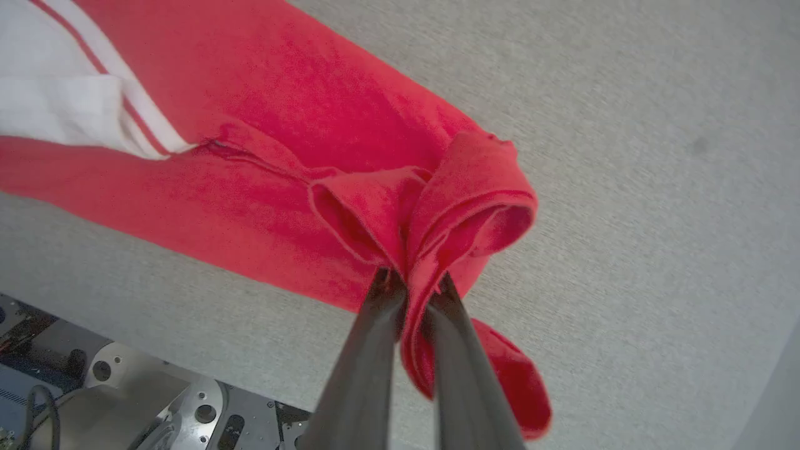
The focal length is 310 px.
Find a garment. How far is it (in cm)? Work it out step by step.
Pixel: (267, 204)
Endpoints: (200, 259), (316, 21)
Size in pixels = √((316 − 200)² + (259 − 21)²) = 265 px
Real size ≈ 14.9 cm
Distance = focal length × real size ÷ size in pixels = 310 × 14.9 ÷ 265 = 17.4 cm
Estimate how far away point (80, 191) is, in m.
0.17
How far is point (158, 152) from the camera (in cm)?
14.6
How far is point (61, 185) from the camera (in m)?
0.16
